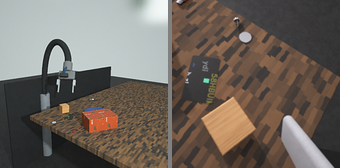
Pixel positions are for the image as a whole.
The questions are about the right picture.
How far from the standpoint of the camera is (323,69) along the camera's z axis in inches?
11.62

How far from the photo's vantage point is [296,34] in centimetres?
109.3

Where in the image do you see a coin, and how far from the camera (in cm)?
(245, 37), 28.3 cm

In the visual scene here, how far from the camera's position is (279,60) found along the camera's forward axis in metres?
0.283

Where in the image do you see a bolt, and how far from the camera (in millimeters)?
(236, 21), 284 millimeters

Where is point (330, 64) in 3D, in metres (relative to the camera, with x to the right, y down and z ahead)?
(0.502, -0.144, 1.061)

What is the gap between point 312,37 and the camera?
3.630 feet

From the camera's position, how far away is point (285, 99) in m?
0.263

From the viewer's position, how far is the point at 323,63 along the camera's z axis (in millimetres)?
1053

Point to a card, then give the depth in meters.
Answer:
[201, 79], 0.242 meters

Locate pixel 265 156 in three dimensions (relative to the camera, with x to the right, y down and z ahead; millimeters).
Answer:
(13, 108, 229)

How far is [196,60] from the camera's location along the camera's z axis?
25.1cm

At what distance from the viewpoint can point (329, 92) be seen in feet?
0.925

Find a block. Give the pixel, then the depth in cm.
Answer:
[228,125], 18.2 cm
